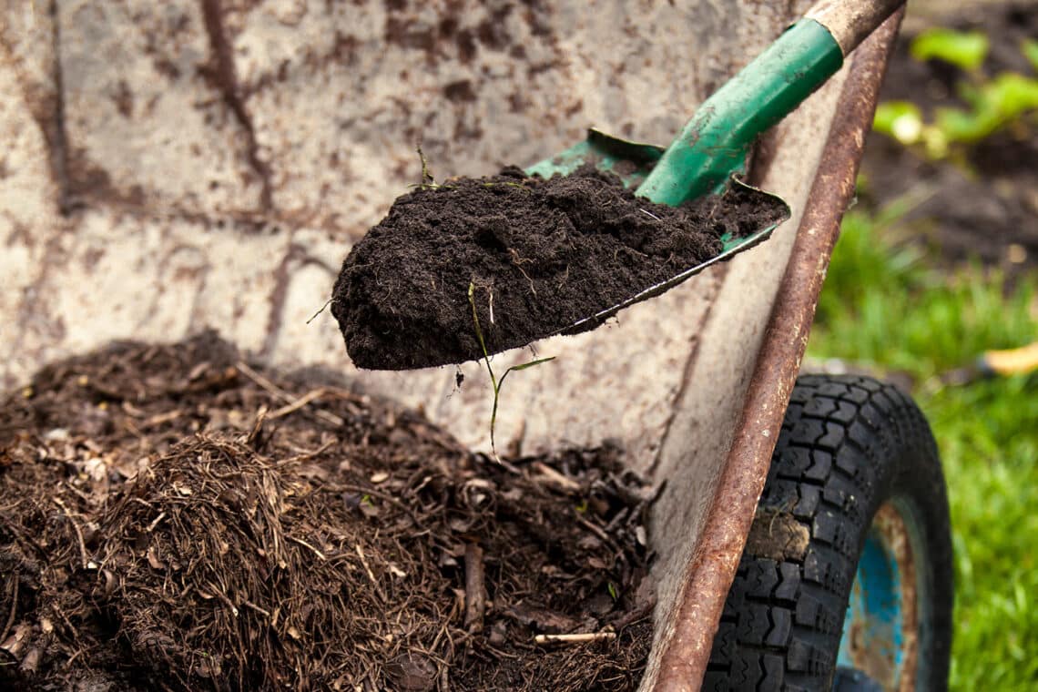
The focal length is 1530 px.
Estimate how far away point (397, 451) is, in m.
0.938
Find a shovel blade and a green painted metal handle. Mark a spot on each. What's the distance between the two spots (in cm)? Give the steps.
Shovel blade: pixel (632, 177), depth ≈ 86.0 cm
Green painted metal handle: pixel (742, 114), depth ≈ 79.8 cm
Difference in the image plane ≈ 5.9 cm
Depth difference = 86.0 − 79.8 = 6.2 cm
Distance = √(difference in the image plane² + depth difference²) = √(5.9² + 6.2²) = 8.6 cm
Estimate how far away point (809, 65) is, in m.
0.792
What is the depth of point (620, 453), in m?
0.929
